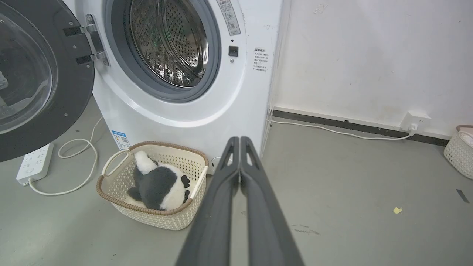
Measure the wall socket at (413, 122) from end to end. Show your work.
Actual span: about 11.6 cm
Edges: (403, 119), (428, 126)
Span in pixels = sqrt((428 - 403)^2 + (126 - 119)^2) = 26 px
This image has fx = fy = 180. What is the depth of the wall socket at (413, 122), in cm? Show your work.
Depth = focal length * actual span / span in pixels = 180 * 11.6 / 26 = 80.3 cm
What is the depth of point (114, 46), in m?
0.503
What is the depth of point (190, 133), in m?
0.585
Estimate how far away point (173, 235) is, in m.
0.542
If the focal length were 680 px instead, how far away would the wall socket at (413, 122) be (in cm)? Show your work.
Depth = focal length * actual span / span in pixels = 680 * 11.6 / 26 = 303.4 cm
